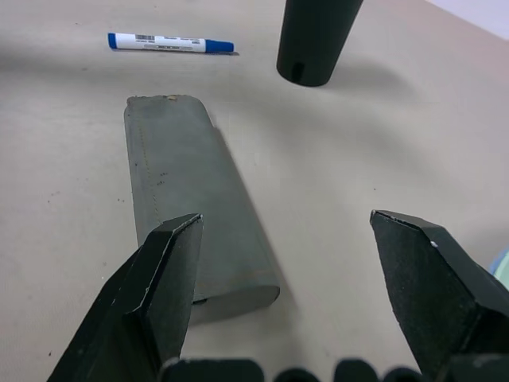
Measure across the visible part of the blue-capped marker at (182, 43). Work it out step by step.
Actual size ≈ 12.7 cm
Edge pixels: (108, 41), (234, 46)
Size in the image = √((234 − 108)² + (46 − 41)²) = 126 px
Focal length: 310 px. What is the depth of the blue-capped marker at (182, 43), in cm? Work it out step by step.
Depth = focal length × actual size ÷ size in the image = 310 × 12.7 ÷ 126 = 31.2 cm
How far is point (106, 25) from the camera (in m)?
0.343
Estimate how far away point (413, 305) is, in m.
0.077
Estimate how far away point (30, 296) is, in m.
0.142
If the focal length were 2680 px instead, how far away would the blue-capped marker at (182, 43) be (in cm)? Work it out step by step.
Depth = focal length × actual size ÷ size in the image = 2680 × 12.7 ÷ 126 = 270.1 cm
